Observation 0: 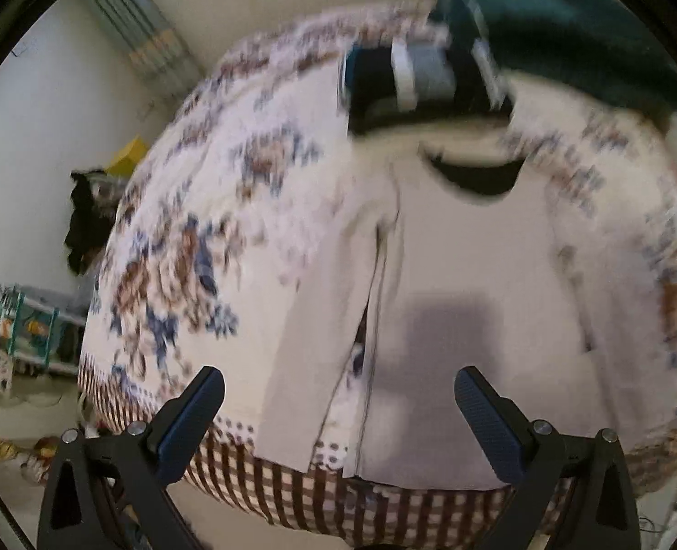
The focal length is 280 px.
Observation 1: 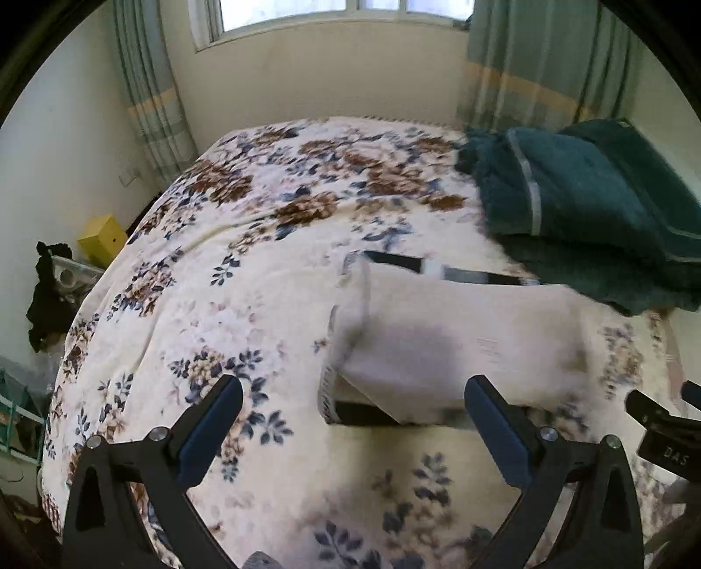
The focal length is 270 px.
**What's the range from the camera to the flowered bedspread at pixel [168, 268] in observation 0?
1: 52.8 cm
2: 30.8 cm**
1

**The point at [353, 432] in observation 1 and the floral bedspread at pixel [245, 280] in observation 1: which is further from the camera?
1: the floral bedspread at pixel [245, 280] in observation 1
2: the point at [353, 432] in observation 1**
1

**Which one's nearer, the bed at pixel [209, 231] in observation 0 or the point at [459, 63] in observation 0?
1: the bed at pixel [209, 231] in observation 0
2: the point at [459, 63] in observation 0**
2

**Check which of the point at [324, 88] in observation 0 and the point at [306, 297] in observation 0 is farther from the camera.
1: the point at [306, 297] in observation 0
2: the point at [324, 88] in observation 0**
2

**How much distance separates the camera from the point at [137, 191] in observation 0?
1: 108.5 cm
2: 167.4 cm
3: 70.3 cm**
3

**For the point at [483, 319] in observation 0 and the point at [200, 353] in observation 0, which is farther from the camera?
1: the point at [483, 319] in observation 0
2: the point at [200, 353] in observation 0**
2

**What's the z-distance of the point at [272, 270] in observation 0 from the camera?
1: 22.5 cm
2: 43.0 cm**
2

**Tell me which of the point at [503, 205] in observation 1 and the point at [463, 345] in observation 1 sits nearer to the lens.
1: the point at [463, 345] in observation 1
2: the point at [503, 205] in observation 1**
1

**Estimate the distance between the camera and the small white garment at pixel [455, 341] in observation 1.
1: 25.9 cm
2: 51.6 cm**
1

